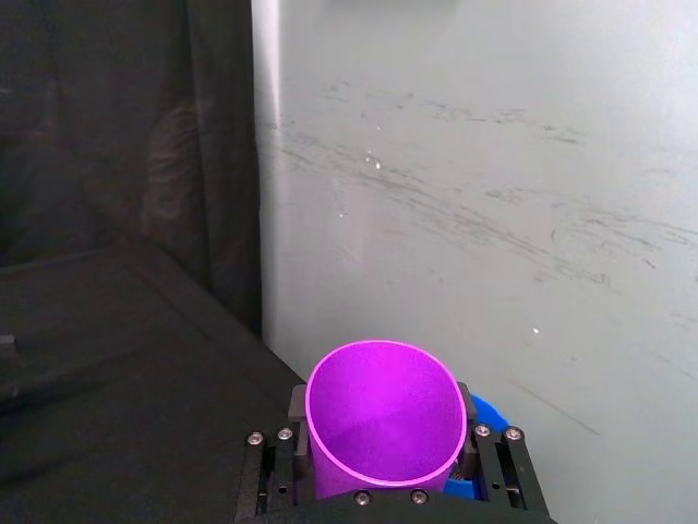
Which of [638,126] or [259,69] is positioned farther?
[259,69]

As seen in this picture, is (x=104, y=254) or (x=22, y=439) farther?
(x=104, y=254)

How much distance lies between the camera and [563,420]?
547 millimetres

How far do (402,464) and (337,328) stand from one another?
744 mm

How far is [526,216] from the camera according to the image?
0.52 meters

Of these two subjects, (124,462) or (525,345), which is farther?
(525,345)

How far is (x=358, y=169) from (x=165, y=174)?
1.159 feet

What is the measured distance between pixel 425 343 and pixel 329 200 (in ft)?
1.06

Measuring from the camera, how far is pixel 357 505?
104 millimetres

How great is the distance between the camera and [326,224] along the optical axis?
2.797 feet

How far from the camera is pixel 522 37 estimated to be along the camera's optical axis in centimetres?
47.3

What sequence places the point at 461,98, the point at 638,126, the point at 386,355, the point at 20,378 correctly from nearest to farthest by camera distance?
the point at 386,355 → the point at 638,126 → the point at 20,378 → the point at 461,98

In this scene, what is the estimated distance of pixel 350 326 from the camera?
87.2 cm

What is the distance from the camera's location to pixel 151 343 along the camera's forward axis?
534mm

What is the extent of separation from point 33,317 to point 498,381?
0.64 meters

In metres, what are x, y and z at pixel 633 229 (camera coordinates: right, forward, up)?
(0.290, 0.434, 0.034)

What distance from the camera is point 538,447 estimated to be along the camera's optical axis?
0.59m

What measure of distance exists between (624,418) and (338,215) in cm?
53.9

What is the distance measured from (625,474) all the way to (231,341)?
0.50 metres

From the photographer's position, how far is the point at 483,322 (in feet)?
1.99

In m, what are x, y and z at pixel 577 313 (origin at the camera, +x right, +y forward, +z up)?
(0.268, 0.499, -0.060)

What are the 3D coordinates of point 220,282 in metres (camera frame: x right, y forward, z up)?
(-0.270, 0.912, -0.041)

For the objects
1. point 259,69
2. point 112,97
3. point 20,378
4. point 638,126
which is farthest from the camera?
point 259,69
